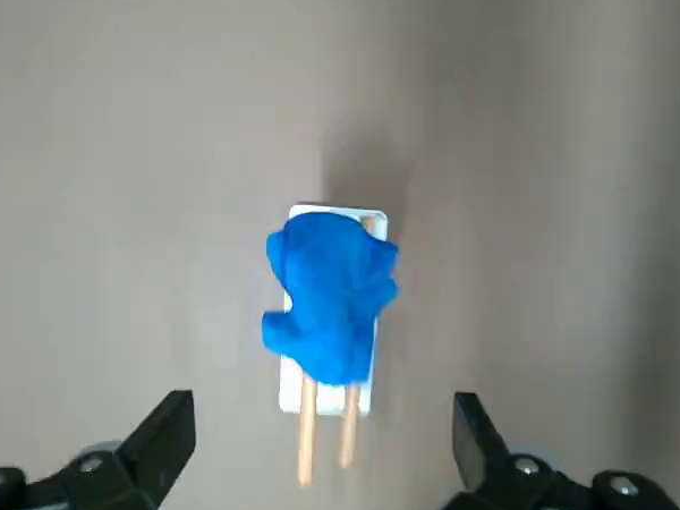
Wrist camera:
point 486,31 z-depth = 18.2 in
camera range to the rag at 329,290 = 12.7 in
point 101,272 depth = 19.8 in
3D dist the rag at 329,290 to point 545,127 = 12.8 in
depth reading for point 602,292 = 19.8 in
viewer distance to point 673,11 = 18.1 in
